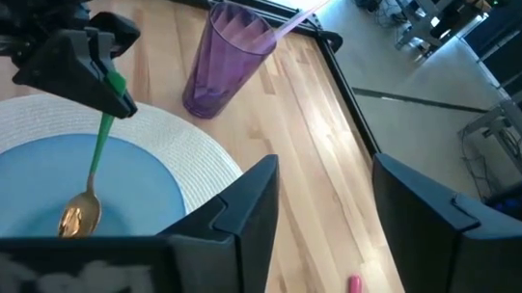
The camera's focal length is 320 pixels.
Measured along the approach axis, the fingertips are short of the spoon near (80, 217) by 5.6in.
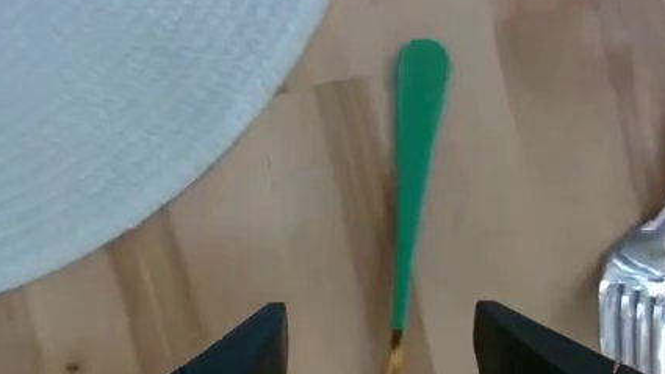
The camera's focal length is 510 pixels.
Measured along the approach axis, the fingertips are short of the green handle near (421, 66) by 3.3in.
